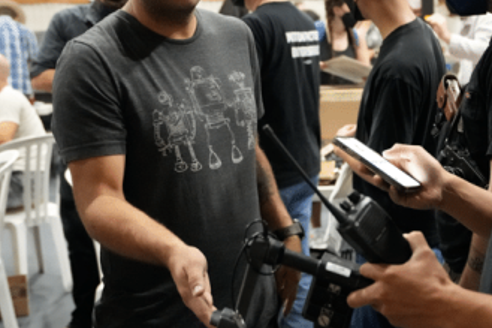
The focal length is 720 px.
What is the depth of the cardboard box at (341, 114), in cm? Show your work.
Opposite edges: (329, 85), (329, 142)
Actual size ≈ 32.6 cm
Size in the image = 142 - 85 = 57 px
Distance = focal length · actual size / size in the image = 720 · 32.6 / 57 = 411.8 cm
